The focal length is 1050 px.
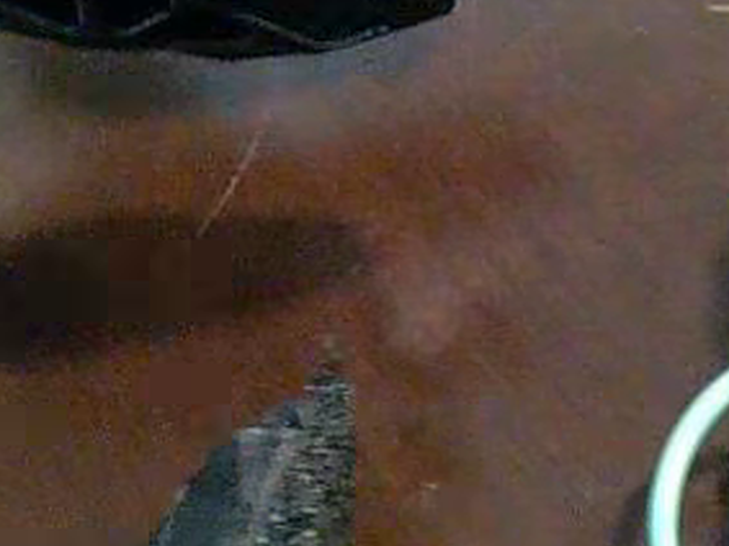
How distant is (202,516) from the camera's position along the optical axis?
3.34 inches

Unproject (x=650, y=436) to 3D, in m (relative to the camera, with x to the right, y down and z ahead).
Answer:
(0.032, 0.019, 0.115)

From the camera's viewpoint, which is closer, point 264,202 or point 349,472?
point 349,472

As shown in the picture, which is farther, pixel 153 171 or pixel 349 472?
pixel 153 171

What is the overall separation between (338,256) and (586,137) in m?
0.04

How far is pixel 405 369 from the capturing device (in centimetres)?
12.9

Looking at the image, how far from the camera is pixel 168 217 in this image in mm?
153

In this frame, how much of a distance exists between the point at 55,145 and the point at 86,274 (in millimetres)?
27

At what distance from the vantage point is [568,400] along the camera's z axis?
0.396 ft

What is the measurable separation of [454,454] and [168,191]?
6.2cm

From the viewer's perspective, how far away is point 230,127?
0.16 metres

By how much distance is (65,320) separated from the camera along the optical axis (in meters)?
0.15

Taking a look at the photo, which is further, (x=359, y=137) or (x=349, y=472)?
(x=359, y=137)

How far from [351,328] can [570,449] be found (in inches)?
1.32

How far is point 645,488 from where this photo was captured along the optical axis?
0.365 feet

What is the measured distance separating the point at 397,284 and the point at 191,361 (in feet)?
0.09

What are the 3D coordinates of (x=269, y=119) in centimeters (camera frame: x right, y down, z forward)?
(-1.4, -2.3, 15.9)

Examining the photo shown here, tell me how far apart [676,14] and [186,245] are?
0.08 metres

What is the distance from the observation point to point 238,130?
16.0 cm

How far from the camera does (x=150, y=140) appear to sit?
0.16 meters

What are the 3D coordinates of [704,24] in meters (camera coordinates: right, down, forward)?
(0.050, -0.037, 0.150)
